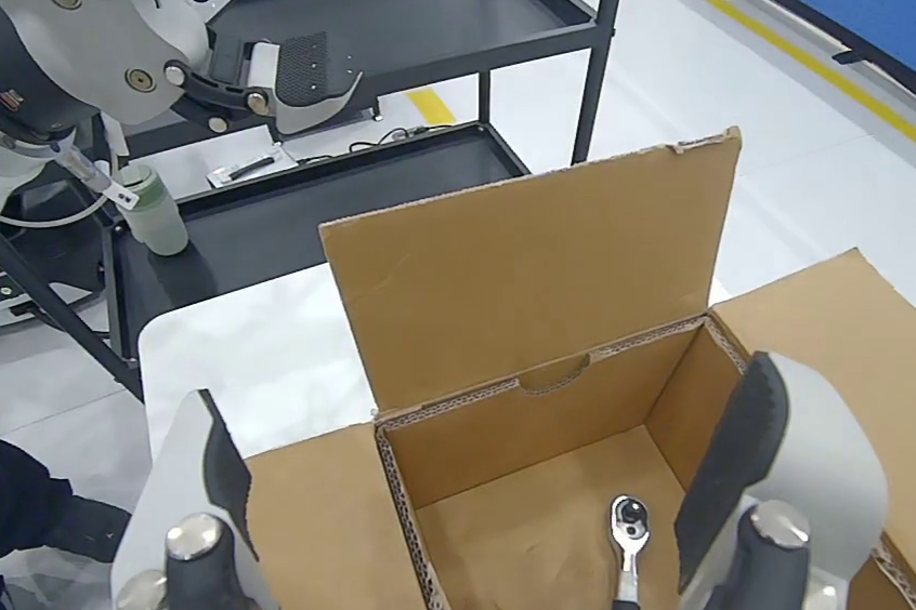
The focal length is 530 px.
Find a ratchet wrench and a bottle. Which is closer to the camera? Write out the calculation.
Ratchet wrench: at (627, 514), depth ≈ 40.4 cm
Bottle: at (155, 220), depth ≈ 74.0 cm
Comparison: 40.4 < 74.0
Closer: ratchet wrench
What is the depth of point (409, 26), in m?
0.677
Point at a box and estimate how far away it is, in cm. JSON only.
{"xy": [550, 362], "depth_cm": 33.3}
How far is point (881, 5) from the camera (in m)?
1.909
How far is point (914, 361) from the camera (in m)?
0.322
